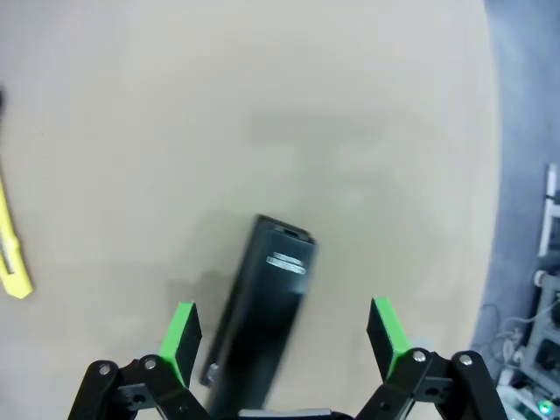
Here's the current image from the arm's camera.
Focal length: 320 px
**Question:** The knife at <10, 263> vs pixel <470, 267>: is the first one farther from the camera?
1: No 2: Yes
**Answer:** 1

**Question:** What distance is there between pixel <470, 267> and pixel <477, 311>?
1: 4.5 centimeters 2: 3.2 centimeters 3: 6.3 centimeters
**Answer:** 1

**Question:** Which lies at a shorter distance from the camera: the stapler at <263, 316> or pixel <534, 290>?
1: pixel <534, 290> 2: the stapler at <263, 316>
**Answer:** 2

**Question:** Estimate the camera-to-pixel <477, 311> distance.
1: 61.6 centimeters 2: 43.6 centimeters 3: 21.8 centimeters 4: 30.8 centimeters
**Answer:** 3

